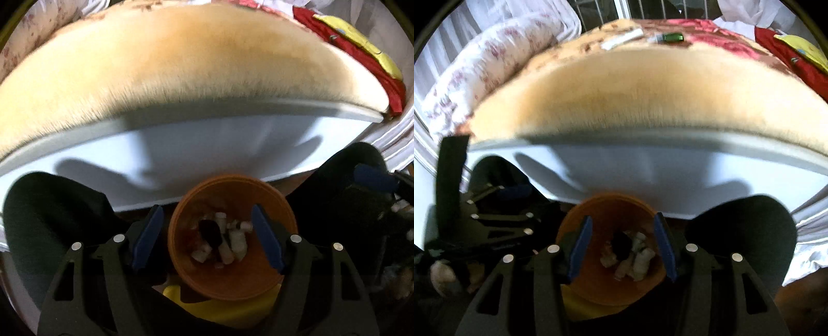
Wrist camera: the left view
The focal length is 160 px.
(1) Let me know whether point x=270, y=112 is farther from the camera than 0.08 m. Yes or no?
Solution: yes
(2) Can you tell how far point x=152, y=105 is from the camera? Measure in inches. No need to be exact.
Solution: Maybe 4 in.
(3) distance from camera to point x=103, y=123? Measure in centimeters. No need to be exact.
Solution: Close to 10 cm.
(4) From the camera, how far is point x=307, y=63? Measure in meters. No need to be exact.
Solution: Looks like 0.09 m.
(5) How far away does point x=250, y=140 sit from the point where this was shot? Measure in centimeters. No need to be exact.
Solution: 24 cm.
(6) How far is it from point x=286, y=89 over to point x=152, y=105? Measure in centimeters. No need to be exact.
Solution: Close to 11 cm.
